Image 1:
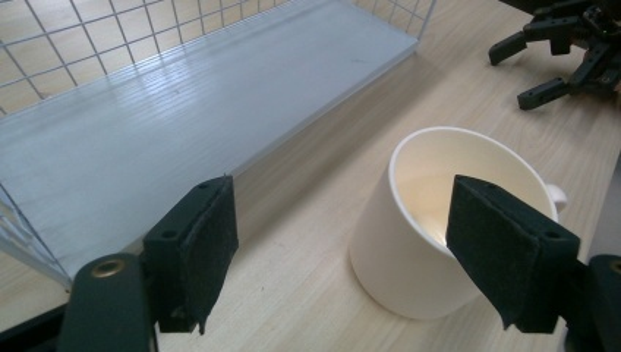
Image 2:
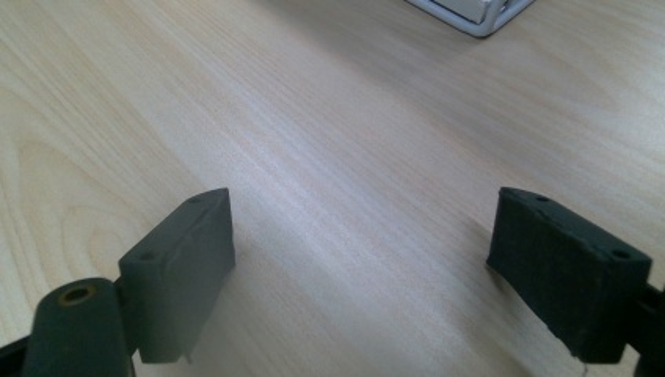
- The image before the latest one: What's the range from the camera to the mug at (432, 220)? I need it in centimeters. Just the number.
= 23.7
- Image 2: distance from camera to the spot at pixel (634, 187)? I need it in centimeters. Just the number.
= 11.4
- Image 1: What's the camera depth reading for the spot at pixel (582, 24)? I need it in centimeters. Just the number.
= 33.1
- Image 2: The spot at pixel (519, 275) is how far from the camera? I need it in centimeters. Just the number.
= 7.9
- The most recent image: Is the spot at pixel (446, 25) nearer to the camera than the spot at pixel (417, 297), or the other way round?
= spot at pixel (417, 297)
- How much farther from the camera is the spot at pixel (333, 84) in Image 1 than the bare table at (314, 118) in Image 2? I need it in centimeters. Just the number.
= 17.9
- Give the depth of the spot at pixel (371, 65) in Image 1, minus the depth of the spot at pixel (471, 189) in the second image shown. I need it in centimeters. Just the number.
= 21.9
